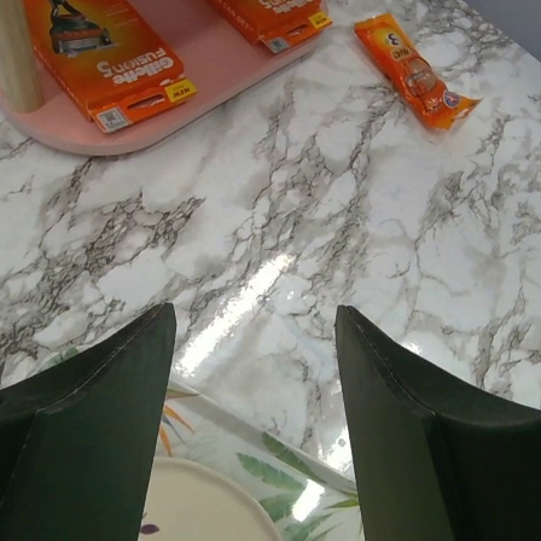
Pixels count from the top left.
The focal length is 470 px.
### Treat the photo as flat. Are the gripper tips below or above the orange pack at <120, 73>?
below

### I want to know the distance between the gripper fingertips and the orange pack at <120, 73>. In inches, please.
about 13.4 inches

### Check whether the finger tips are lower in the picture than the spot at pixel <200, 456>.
no

